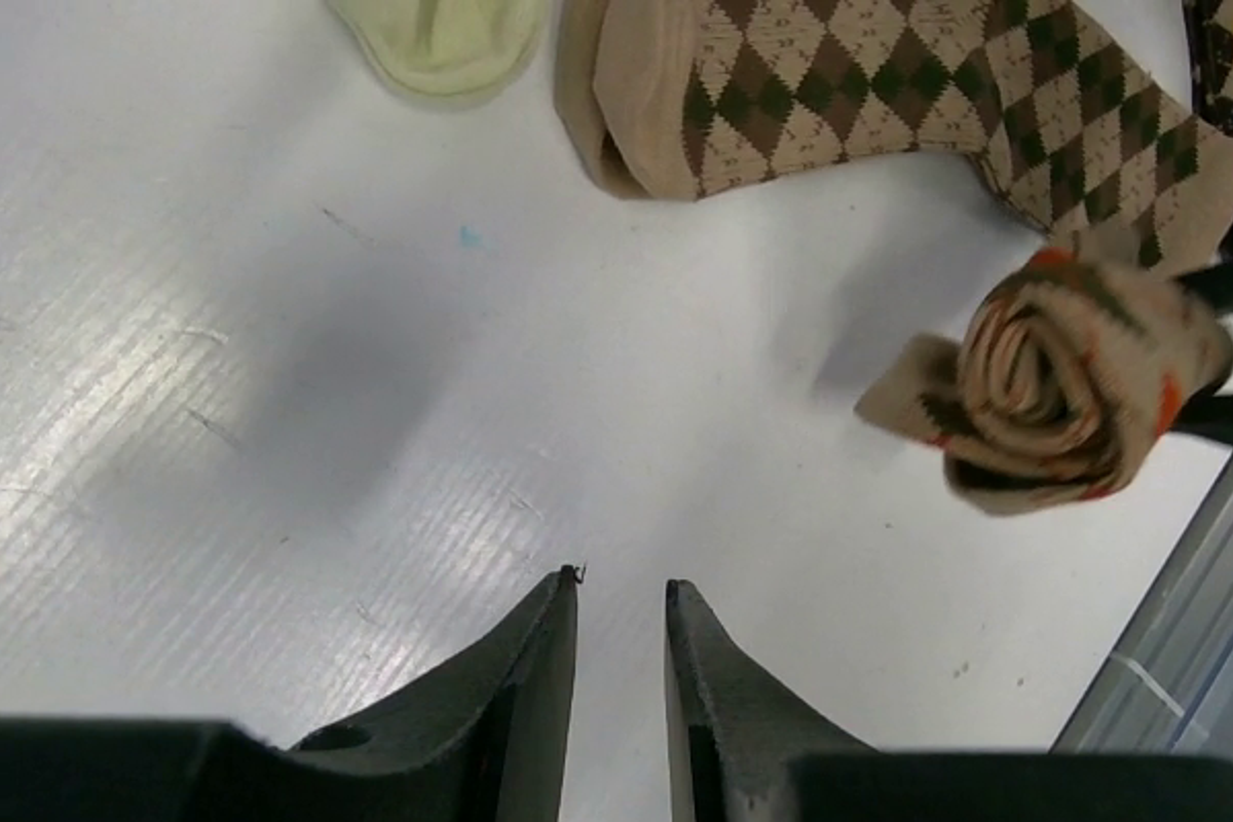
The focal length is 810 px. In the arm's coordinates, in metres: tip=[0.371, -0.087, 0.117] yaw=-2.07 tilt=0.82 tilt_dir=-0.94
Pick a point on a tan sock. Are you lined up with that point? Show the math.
Tan sock: at (882, 93)
Spot straight below the gripper: (490, 503)
Offset right in the image ~ 0.132 m
Offset up in the image ~ 0.134 m
Image right, in the arm's axes = (cos(yaw), sin(yaw)) = (cos(-2.07), sin(-2.07)) = (-0.479, -0.878)
Image up, in the arm's axes = (-sin(yaw), cos(yaw)) = (0.878, -0.479)
Move = offset right * image right + offset up * image up = 0.132 * (-0.479, -0.878) + 0.134 * (0.878, -0.479) = (0.054, -0.180) m
New position = tip + move = (0.371, -0.087) + (0.054, -0.180) = (0.425, -0.267) m
Length of the move = sqrt(0.054**2 + (-0.180)**2) = 0.188 m
Lined up (within 0.02 m)? 0.188 >= 0.02, so no
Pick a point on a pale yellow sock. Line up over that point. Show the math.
Pale yellow sock: at (440, 31)
Spot straight below the gripper: (490, 503)
Offset right in the image ~ -0.015 m
Offset up in the image ~ 0.126 m
Image right, in the arm's axes = (cos(yaw), sin(yaw)) = (cos(-2.07), sin(-2.07)) = (-0.479, -0.878)
Image up, in the arm's axes = (-sin(yaw), cos(yaw)) = (0.878, -0.479)
Move = offset right * image right + offset up * image up = -0.015 * (-0.479, -0.878) + 0.126 * (0.878, -0.479) = (0.118, -0.047) m
New position = tip + move = (0.371, -0.087) + (0.118, -0.047) = (0.489, -0.134) m
Length of the move = sqrt(0.118**2 + (-0.047)**2) = 0.127 m
Lined up before moving (within 0.02 m)? 0.127 >= 0.02, so no
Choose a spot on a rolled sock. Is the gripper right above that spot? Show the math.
Rolled sock: at (1067, 370)
Spot straight below the gripper: (490, 503)
Offset right in the image ~ 0.113 m
Offset up in the image ~ 0.042 m
Image right, in the arm's axes = (cos(yaw), sin(yaw)) = (cos(-2.07), sin(-2.07)) = (-0.479, -0.878)
Image up, in the arm's axes = (-sin(yaw), cos(yaw)) = (0.878, -0.479)
Move = offset right * image right + offset up * image up = 0.113 * (-0.479, -0.878) + 0.042 * (0.878, -0.479) = (-0.017, -0.119) m
New position = tip + move = (0.371, -0.087) + (-0.017, -0.119) = (0.354, -0.206) m
Length of the move = sqrt((-0.017)**2 + (-0.119)**2) = 0.120 m
Lined up (within 0.02 m)? 0.120 >= 0.02, so no
